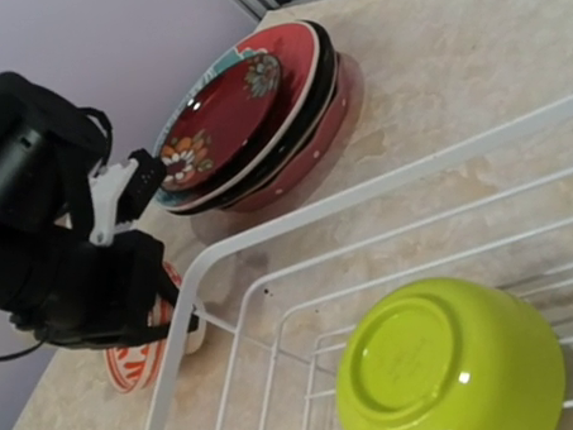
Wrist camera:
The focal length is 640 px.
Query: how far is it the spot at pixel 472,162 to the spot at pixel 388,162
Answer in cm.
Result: It comes to 7.8 cm.
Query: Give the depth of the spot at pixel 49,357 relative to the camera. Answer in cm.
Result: Roughly 76.5 cm.
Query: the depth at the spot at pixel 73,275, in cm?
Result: The spot at pixel 73,275 sits about 36.8 cm away.
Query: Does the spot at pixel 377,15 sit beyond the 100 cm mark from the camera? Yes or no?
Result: No.
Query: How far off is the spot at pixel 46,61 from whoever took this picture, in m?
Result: I'd say 0.717 m.
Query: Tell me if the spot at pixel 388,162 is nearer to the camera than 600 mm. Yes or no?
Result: Yes.
